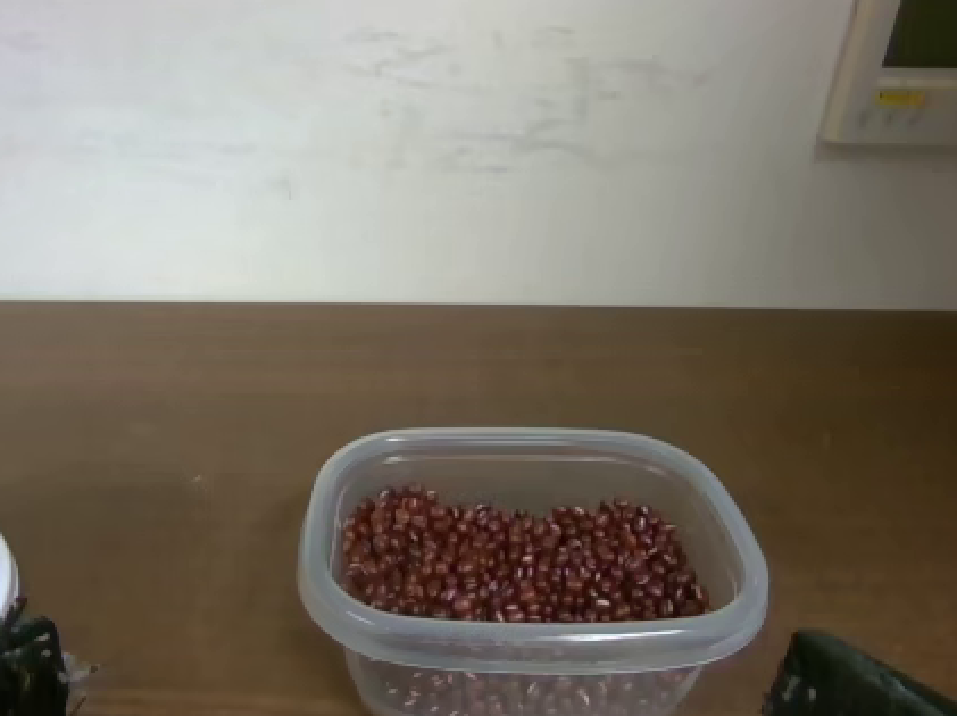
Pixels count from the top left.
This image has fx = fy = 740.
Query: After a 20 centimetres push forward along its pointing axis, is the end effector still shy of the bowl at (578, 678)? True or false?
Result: False.
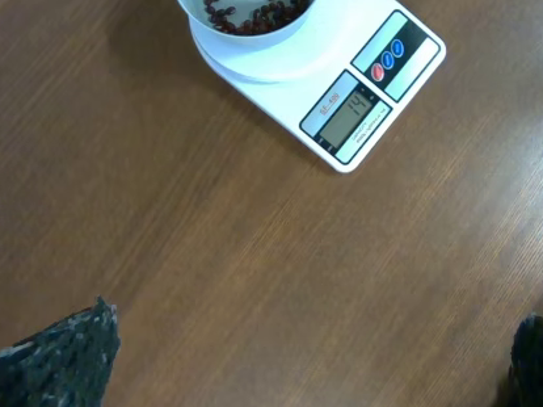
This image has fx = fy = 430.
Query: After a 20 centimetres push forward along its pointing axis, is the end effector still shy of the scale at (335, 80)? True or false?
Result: True.
